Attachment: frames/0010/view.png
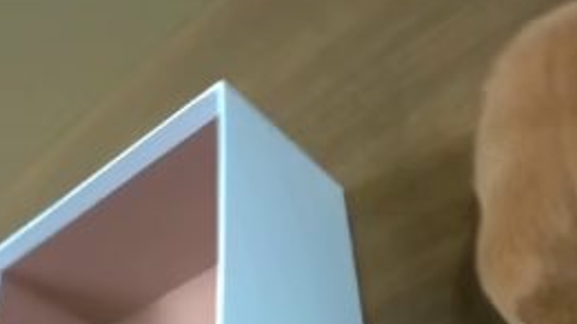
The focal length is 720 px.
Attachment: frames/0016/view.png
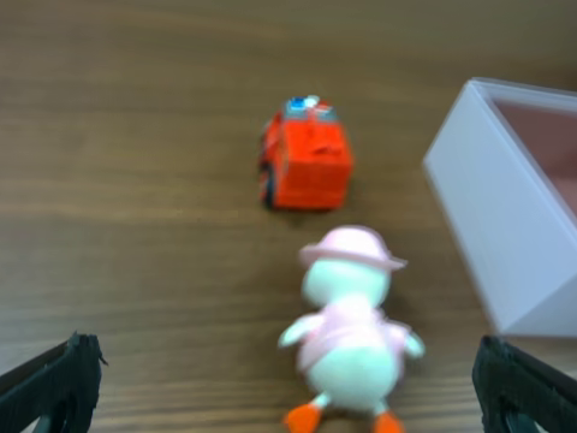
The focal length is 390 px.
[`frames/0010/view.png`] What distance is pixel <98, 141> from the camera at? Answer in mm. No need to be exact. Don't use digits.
Six hundred twenty-one millimetres.
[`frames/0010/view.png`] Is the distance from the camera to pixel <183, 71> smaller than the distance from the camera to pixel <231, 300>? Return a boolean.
False
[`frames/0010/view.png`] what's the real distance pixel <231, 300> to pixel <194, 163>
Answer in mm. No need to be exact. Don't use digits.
One hundred thirty millimetres.
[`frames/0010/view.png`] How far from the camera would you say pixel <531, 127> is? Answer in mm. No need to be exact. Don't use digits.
Two hundred three millimetres.
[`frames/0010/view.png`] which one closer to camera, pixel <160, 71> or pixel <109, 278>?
Pixel <109, 278>.
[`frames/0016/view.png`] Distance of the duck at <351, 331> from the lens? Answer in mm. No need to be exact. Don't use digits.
Two hundred two millimetres.
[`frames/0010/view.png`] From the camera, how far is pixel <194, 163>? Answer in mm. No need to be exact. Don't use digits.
Three hundred forty-three millimetres.
